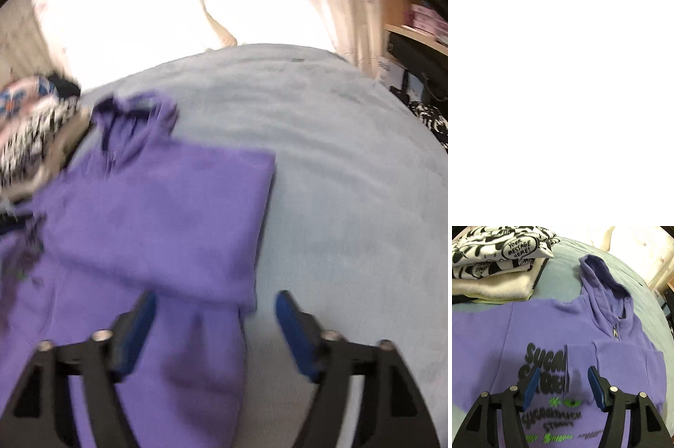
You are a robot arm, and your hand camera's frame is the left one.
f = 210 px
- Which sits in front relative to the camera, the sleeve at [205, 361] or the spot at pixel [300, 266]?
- It looks like the sleeve at [205, 361] is nearer.
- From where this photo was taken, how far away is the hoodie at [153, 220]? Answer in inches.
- Maybe 9.2 inches.
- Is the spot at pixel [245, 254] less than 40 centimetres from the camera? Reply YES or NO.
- YES
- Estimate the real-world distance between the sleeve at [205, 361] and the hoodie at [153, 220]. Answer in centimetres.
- Best guess: 16.0 centimetres.
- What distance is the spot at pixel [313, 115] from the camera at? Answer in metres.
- It's about 0.320 metres away.
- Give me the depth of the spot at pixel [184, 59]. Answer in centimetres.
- That's 75.2 centimetres.
